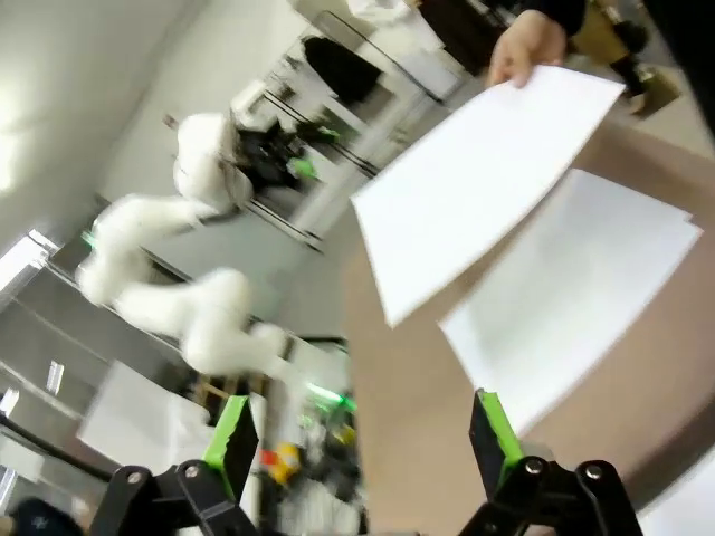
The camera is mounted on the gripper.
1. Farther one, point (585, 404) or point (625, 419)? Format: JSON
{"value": "point (585, 404)"}
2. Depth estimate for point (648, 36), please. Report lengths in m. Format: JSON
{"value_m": 1.605}
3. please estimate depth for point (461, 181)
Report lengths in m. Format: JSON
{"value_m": 0.397}
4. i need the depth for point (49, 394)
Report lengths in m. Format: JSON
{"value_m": 2.505}
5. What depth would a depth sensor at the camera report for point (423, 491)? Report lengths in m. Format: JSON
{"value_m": 0.419}
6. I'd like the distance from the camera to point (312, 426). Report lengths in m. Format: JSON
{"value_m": 0.911}
